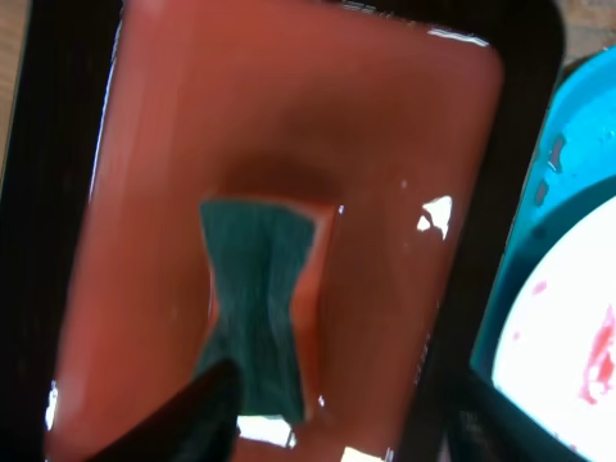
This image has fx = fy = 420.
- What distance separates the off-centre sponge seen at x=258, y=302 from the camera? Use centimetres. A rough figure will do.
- The off-centre sponge seen at x=258, y=302 sits about 17 cm away.
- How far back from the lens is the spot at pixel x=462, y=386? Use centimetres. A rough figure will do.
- I'd estimate 8 cm.
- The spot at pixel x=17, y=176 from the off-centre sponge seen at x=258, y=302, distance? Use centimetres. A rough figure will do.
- Estimated: 10 cm.
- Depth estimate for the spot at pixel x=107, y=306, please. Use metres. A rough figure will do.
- About 0.21 m from the camera.
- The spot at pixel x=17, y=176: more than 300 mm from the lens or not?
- No
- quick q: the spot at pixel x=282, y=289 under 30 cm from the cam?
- Yes
